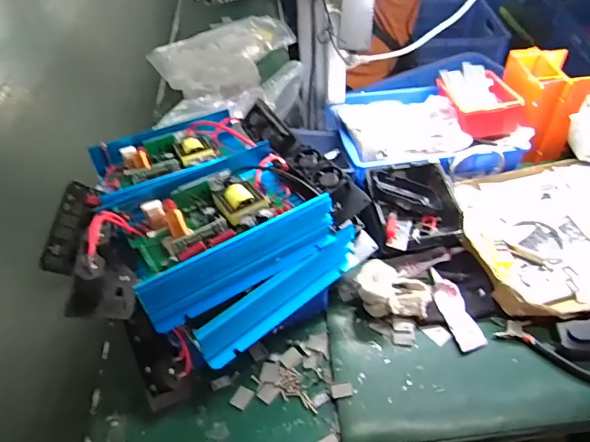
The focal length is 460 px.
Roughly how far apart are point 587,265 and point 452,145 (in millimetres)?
256

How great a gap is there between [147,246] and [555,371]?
494 mm

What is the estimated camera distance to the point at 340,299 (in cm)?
62.4

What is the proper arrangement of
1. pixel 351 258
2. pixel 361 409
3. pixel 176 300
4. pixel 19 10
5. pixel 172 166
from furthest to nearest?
pixel 19 10, pixel 172 166, pixel 351 258, pixel 361 409, pixel 176 300

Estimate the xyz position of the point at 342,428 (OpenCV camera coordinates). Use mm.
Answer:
(53, 228, 503)

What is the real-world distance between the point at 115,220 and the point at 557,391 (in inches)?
20.69

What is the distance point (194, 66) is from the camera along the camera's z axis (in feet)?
2.975

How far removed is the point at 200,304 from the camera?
1.544ft

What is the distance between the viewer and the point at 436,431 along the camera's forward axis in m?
0.497

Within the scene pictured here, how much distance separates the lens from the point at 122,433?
526mm

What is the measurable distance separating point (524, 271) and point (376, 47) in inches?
34.03

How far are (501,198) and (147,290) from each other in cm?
53.6

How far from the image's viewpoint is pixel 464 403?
51.4cm

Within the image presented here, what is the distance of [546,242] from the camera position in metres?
0.627

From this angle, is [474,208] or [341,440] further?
[474,208]

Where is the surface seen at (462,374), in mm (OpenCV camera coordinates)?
(201, 184, 536)

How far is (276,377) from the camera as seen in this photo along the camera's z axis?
0.556 metres

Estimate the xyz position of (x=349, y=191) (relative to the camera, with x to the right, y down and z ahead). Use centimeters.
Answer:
(6.6, -3.5, 54.9)

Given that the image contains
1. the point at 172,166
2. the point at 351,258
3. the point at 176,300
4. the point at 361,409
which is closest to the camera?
the point at 176,300

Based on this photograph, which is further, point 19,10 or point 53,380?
point 19,10

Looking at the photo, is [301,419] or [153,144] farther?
[153,144]

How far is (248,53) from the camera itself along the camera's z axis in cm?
107.7

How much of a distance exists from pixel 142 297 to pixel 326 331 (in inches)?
9.91
